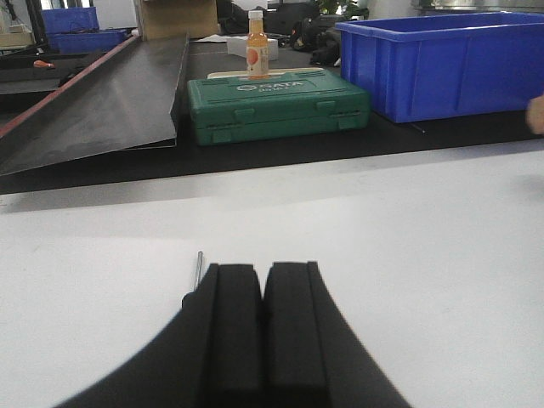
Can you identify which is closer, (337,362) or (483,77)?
(337,362)

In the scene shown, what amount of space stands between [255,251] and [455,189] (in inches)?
13.59

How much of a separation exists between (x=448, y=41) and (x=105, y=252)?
0.689m

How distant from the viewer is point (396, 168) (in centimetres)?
74.0

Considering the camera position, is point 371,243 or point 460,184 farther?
point 460,184

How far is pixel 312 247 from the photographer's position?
52.7 cm

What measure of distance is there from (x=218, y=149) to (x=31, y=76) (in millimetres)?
1882

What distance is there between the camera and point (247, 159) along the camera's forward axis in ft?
2.557

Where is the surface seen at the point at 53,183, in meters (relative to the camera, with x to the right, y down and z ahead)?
(-0.360, -0.004, 0.729)

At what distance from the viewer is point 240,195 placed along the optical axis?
2.202 feet

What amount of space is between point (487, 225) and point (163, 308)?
42.3 centimetres

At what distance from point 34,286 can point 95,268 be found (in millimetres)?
66

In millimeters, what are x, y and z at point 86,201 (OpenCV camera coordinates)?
(-281, 26, 672)

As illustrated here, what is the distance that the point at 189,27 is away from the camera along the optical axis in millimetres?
2602

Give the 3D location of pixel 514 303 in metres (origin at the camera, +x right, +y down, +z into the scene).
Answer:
(0.249, 0.117, 0.420)

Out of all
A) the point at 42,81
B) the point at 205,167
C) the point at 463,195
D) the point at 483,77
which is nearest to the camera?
the point at 463,195

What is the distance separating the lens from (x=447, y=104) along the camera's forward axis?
840mm

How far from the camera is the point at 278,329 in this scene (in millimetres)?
88

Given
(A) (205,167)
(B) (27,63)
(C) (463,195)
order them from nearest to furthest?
(C) (463,195) → (A) (205,167) → (B) (27,63)

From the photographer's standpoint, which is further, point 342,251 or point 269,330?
point 342,251

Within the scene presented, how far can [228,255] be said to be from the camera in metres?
0.521

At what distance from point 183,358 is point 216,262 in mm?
437

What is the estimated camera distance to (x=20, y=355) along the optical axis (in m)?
0.384
